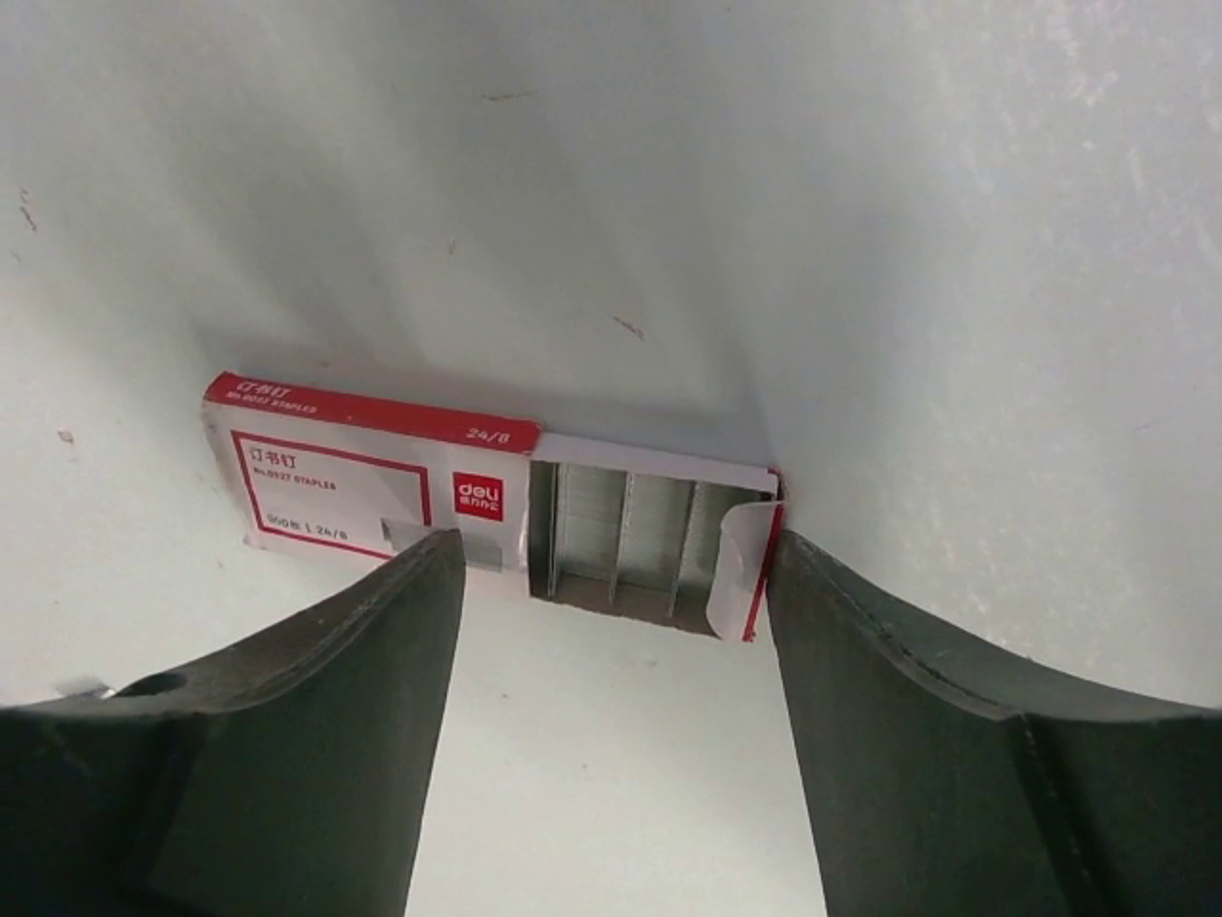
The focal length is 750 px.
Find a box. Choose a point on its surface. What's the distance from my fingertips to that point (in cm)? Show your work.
Where the fingertips would meet: pixel (613, 549), depth ≈ 14.9 cm
Box: pixel (569, 520), depth ≈ 14.8 cm
Forward = object depth - fingertip depth = 14.8 - 14.9 = -0.1 cm
Right of the fingertips ≈ -0.9 cm
Down from the fingertips ≈ -0.6 cm
Total distance = √(forward² + right² + down²) = √((-0.1)² + (-0.9)² + (-0.6)²) = 1.1 cm
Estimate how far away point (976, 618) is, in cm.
14.9
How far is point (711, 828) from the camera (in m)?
0.21
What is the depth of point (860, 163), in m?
0.10
